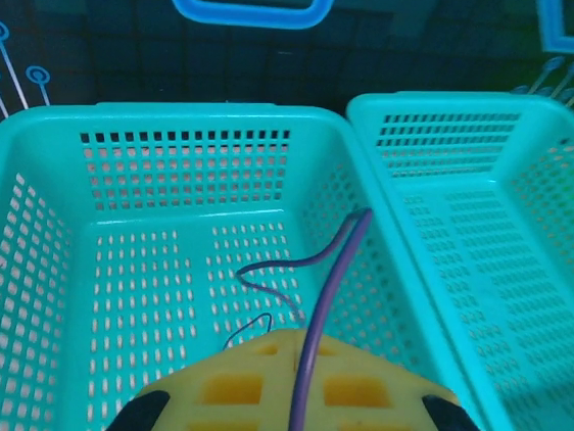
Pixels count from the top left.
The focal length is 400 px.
(1) Tell me the distance from the viewpoint to the spot at pixel (388, 118). Measure in centimeters.
Solution: Maybe 37.8 cm.
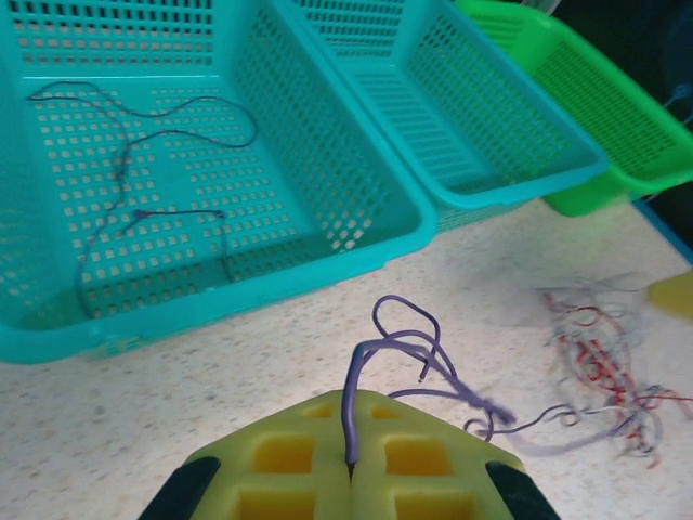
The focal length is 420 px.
(2) Tell me the distance from the viewpoint to the spot at pixel (332, 330). Measure in centimeters.
Solution: Maybe 33.5 cm.
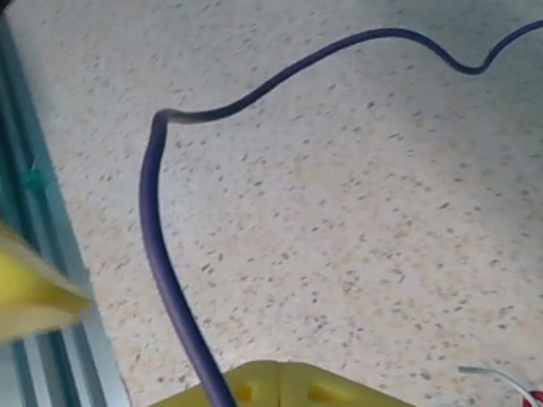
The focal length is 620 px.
(3) Tell me the distance from the viewpoint to the spot at pixel (260, 81). Measure in centimeters.
Solution: Maybe 37.3 cm.
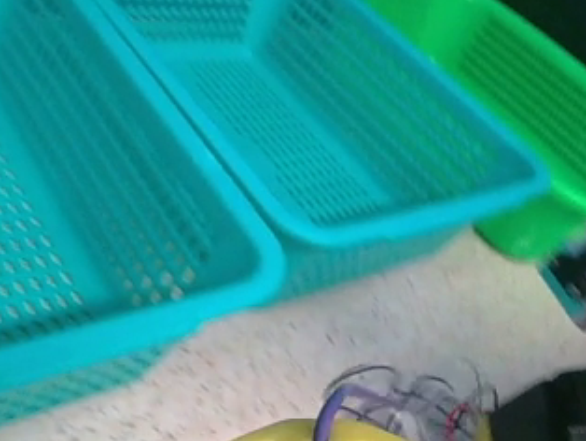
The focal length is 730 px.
(4) Tell me the distance from the viewpoint to the spot at pixel (460, 251). Measure in centimeters.
Solution: Maybe 59.6 cm.
